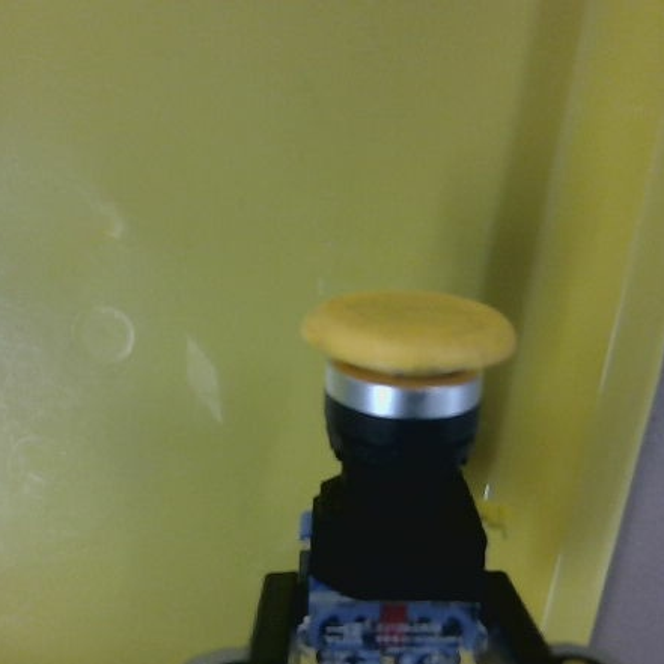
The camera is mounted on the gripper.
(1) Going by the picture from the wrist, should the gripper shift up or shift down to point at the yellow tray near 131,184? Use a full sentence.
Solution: Judging by the wrist camera, the tool tip reaches alignment with the yellow tray near 131,184 by moving up.
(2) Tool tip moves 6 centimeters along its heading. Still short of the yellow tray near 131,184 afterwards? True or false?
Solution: false
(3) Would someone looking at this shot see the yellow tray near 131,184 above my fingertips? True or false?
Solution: True.
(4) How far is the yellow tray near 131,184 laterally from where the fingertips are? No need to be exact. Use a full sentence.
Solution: The side-to-side move that centers the gripper on the yellow tray near 131,184 is 6 centimeters to the left.
